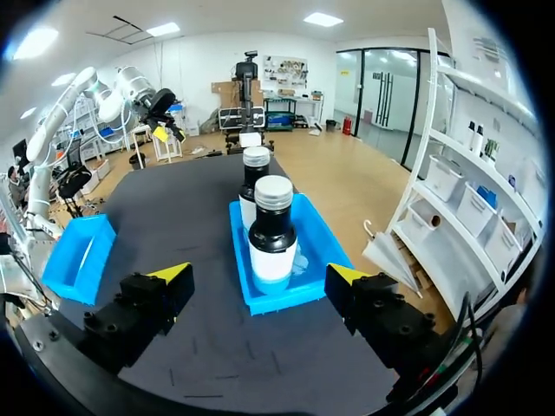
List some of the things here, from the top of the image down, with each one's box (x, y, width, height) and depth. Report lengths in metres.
tool pegboard: [264, 55, 45, 33]; 3.544 m
cardboard box: [212, 80, 52, 28]; 3.363 m
red fire extinguisher: [343, 117, 9, 18]; 3.788 m
black trash can: [326, 120, 11, 12]; 3.927 m
black trash can: [129, 153, 17, 17]; 2.072 m
black bottle: [249, 175, 48, 120]; 0.213 m
blue plastic tray: [229, 194, 124, 121]; 0.355 m
white storage bin: [402, 206, 33, 38]; 1.004 m

